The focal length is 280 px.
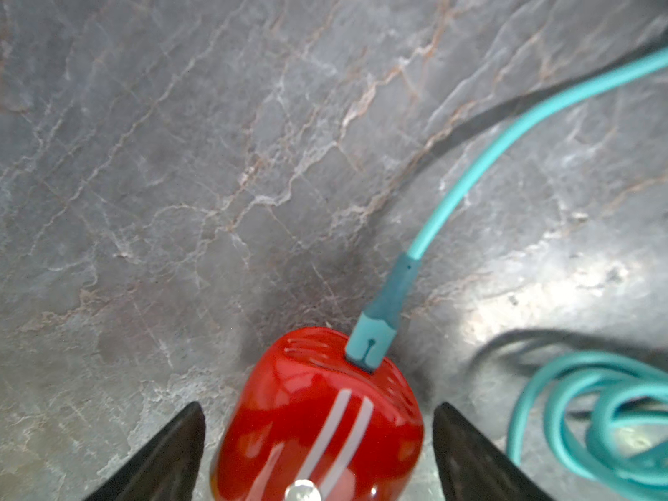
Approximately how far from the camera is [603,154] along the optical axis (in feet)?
0.254

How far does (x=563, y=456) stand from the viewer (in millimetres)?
76

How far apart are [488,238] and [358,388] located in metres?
0.056

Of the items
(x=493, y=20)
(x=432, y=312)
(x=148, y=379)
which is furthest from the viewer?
(x=148, y=379)

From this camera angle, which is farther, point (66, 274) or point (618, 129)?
point (66, 274)

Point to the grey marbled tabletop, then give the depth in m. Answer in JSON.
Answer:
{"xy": [139, 174], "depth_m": 0.092}

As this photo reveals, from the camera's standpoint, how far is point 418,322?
0.311ft

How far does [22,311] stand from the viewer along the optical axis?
0.370ft

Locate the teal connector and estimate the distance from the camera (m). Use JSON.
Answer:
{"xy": [378, 334], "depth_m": 0.077}

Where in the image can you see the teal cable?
(508, 143)

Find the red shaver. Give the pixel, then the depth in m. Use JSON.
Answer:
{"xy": [303, 390], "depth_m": 0.073}

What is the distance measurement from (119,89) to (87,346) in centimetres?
9.8

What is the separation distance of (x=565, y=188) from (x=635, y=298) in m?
0.038

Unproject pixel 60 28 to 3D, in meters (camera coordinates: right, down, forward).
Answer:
(-0.085, -0.065, 0.083)

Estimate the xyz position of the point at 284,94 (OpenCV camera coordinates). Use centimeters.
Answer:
(-1.5, -4.3, 8.2)

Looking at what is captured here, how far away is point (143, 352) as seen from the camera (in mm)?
111

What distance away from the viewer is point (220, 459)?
0.082 metres

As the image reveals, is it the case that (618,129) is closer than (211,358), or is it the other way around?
(618,129)

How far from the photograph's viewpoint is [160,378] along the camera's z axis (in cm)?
11.3

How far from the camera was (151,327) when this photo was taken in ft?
0.353

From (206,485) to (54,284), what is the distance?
0.348 feet
